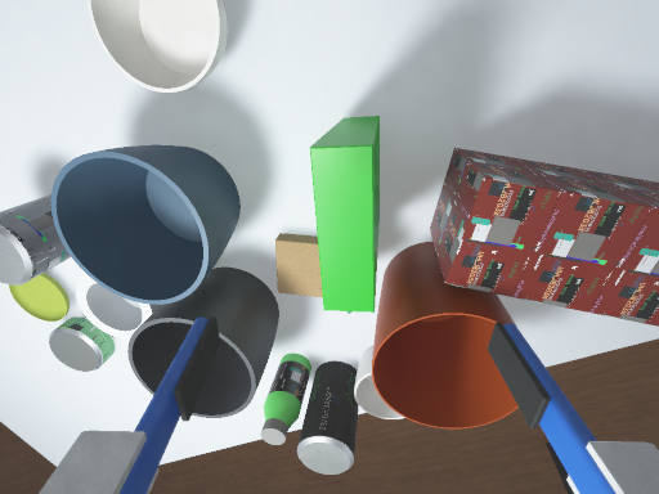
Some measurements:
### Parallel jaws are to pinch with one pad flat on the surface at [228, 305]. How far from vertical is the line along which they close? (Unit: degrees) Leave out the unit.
88

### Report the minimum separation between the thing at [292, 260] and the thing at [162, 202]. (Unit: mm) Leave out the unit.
47

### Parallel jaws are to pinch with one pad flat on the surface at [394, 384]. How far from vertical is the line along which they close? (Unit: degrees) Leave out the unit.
88

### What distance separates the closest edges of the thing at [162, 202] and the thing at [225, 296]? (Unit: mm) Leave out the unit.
11

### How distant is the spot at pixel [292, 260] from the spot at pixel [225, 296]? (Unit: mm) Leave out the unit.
84

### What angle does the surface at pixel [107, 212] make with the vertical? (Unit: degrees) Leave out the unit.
8

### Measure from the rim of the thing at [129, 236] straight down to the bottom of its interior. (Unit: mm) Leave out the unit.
107

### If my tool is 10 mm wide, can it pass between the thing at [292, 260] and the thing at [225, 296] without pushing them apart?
Yes

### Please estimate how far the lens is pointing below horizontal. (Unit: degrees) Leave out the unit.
62

